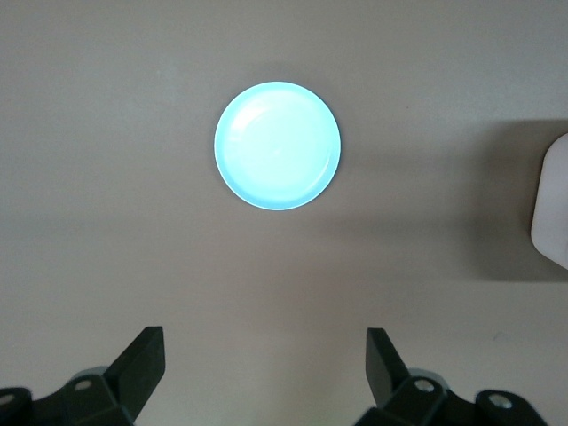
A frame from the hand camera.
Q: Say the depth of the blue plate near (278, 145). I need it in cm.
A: 51.6 centimetres
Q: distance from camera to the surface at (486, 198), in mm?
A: 534 millimetres
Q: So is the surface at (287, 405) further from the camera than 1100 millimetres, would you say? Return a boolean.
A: false
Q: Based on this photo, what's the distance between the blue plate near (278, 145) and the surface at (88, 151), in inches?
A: 11.6 inches
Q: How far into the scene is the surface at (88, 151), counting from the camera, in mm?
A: 530 millimetres
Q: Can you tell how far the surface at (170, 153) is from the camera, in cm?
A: 52.8 centimetres
